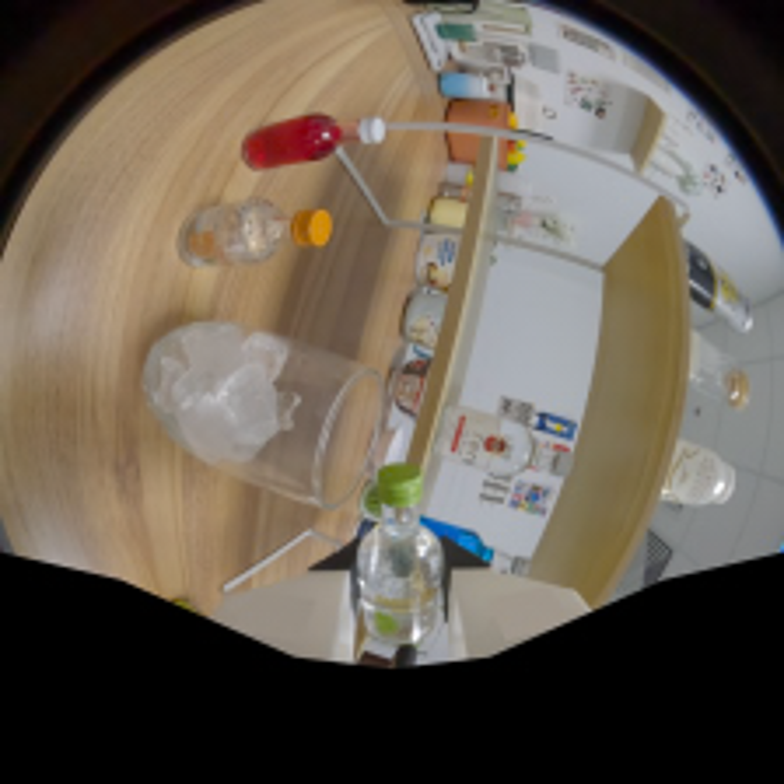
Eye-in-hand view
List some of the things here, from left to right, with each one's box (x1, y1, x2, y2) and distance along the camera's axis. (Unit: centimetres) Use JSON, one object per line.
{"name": "clear plastic container", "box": [144, 322, 385, 508], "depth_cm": 10.0}
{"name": "clear bottle with orange cap", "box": [178, 196, 332, 266], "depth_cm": 11.7}
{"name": "ceramic mug", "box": [402, 287, 448, 350], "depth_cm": 57.1}
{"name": "wooden shelf", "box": [406, 136, 497, 472], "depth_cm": 17.4}
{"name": "ceramic mug", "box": [416, 234, 458, 290], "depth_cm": 55.7}
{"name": "wooden shelf", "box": [528, 200, 690, 606], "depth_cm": 19.6}

